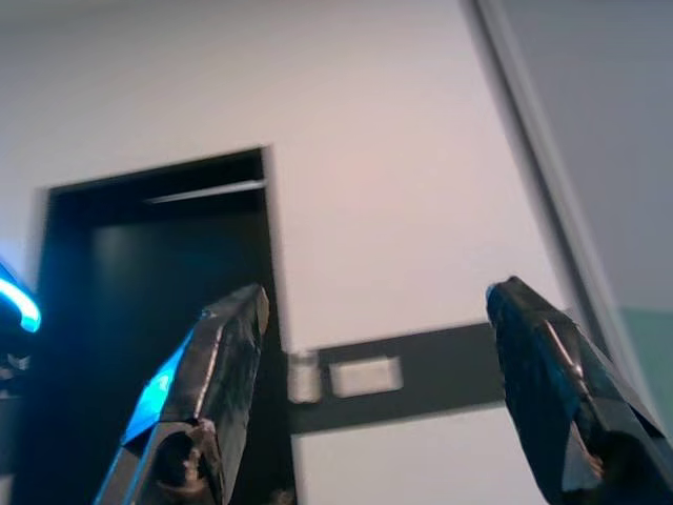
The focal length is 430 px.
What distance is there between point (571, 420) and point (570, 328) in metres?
0.018

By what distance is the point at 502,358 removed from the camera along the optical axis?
90mm

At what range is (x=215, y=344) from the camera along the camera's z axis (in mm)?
78

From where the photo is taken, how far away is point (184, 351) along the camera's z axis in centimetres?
7.0

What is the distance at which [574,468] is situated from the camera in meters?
0.067

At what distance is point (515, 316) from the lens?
3.45 inches

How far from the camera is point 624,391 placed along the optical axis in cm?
6.6

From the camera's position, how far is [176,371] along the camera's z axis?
71 mm

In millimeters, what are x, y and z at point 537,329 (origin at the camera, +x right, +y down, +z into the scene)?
(38, 15, 78)

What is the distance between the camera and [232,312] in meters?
0.087

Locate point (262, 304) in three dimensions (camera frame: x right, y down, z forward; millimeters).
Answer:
(-18, 13, 100)

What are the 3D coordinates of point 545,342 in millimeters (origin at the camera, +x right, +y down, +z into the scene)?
(38, 17, 76)

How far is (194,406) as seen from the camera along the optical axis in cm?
6.8

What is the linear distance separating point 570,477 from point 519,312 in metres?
0.030
